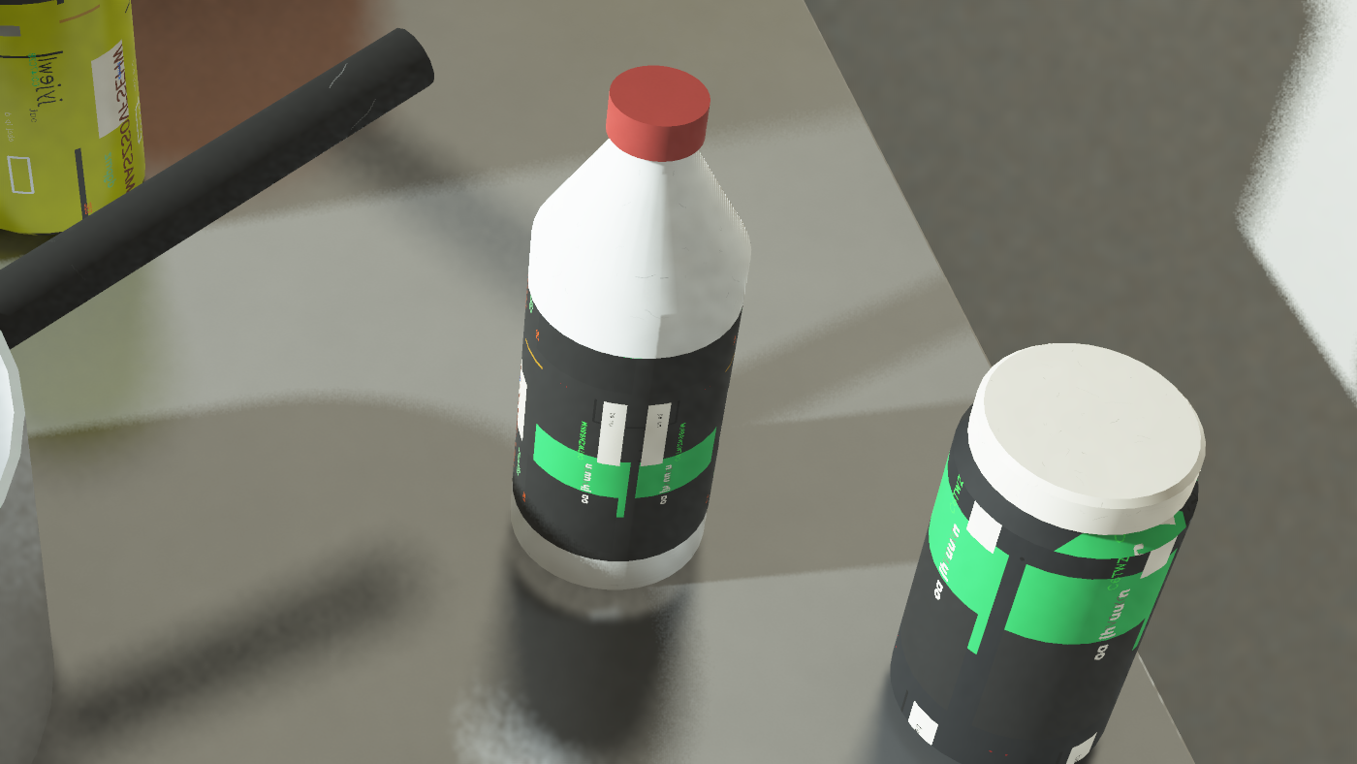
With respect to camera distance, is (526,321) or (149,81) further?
(149,81)

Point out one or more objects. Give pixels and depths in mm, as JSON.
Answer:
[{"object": "bottle", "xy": [628, 344], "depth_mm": 638}]

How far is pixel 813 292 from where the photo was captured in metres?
0.84

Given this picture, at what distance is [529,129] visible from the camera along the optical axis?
89.8 centimetres

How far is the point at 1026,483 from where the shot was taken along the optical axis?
0.59 metres

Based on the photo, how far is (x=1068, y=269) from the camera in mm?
1321

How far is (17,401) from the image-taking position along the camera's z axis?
59.4 cm

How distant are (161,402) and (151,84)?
194 mm

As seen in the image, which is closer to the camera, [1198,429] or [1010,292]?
[1198,429]

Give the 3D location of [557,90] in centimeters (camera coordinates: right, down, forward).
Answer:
(-5.3, -12.9, 92.0)

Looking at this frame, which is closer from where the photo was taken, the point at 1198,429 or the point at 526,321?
the point at 1198,429

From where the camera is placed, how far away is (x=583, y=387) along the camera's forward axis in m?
0.65

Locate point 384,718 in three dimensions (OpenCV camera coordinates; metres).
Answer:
(-0.094, 0.108, 0.669)

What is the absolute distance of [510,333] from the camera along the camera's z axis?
805 millimetres

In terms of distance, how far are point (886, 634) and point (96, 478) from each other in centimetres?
28.0

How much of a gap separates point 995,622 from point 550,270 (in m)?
0.17

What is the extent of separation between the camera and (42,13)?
2.432 feet

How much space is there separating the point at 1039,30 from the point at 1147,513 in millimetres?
786
